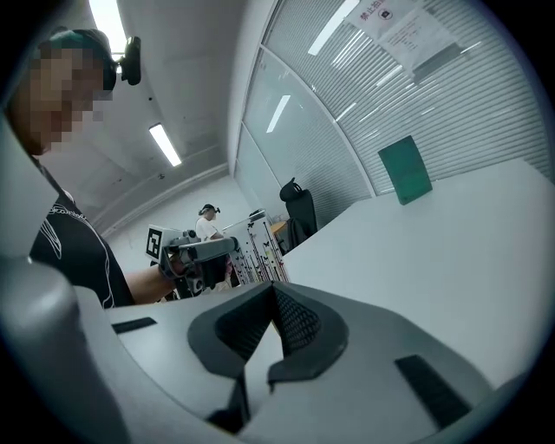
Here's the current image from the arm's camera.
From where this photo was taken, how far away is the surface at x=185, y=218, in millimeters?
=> About 3396 millimeters.
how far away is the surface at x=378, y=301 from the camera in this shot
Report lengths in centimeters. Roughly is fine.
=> About 20 centimeters.
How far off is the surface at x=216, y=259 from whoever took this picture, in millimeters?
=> About 254 millimeters.
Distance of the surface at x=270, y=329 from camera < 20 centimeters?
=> No.
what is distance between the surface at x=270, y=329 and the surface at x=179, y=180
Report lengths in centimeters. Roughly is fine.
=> About 430 centimeters.
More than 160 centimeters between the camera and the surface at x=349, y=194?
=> No.
